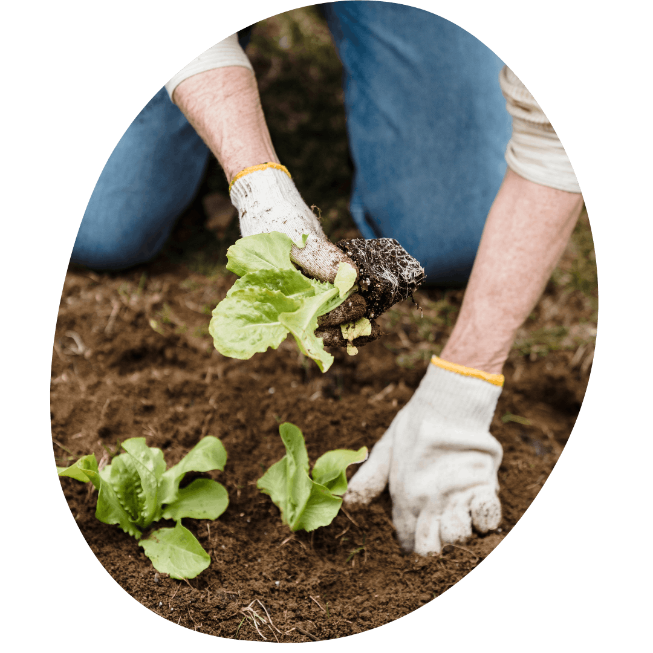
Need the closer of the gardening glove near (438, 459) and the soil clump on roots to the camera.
soil clump on roots
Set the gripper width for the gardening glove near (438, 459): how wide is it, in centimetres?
13
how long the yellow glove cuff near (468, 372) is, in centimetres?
8
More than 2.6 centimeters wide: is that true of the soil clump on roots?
yes
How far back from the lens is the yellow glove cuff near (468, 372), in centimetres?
87
